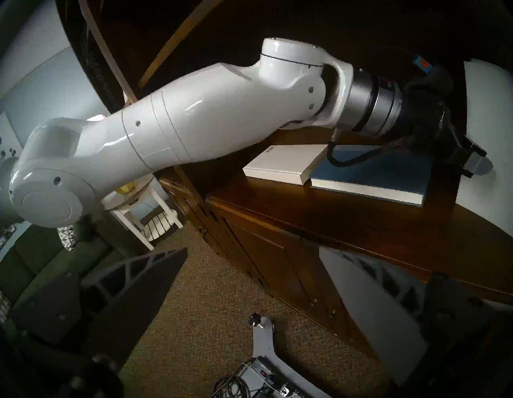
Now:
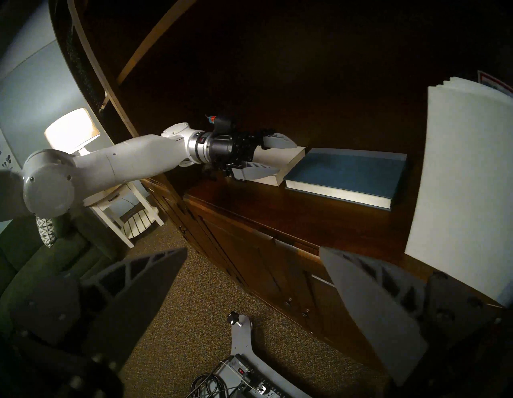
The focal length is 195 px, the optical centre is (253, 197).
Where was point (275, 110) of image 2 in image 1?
hidden
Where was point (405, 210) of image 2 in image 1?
[439, 206]
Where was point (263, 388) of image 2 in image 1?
[286, 391]
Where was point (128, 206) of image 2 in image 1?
[148, 209]
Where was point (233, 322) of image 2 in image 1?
[255, 324]
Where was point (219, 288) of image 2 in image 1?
[240, 290]
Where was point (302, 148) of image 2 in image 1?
[326, 146]
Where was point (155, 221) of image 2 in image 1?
[174, 224]
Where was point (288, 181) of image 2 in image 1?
[313, 180]
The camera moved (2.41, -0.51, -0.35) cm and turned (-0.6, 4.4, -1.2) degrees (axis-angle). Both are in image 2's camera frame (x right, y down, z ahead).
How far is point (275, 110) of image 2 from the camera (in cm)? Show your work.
In image 1: hidden, so can't triangulate
Depth ≈ 55.6 cm
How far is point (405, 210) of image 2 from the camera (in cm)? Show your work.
In image 1: (439, 206)
Lens distortion: too large to triangulate
Depth ≈ 32.1 cm
